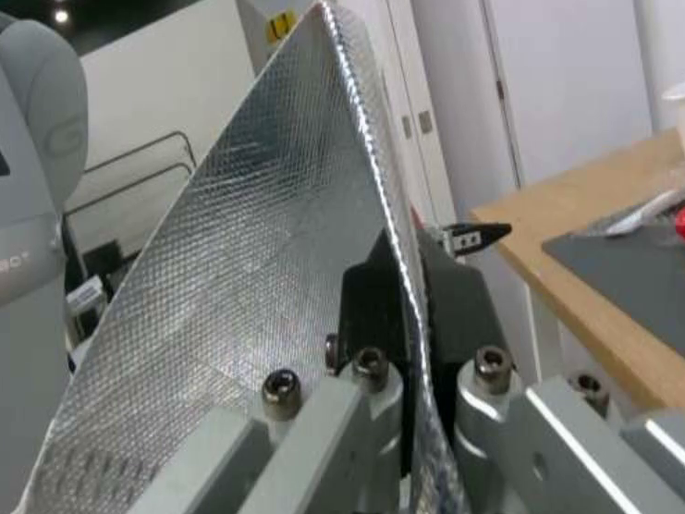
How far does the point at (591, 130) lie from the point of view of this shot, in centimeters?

Roughly 122.1 centimeters.

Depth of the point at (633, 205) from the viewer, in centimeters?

Roughly 58.0 centimeters.

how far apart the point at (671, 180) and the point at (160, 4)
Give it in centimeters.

Roughly 481.8 centimeters.

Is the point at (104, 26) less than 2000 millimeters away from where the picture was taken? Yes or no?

No.

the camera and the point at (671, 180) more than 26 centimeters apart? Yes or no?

Yes.

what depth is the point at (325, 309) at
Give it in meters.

Roughly 0.173 meters.

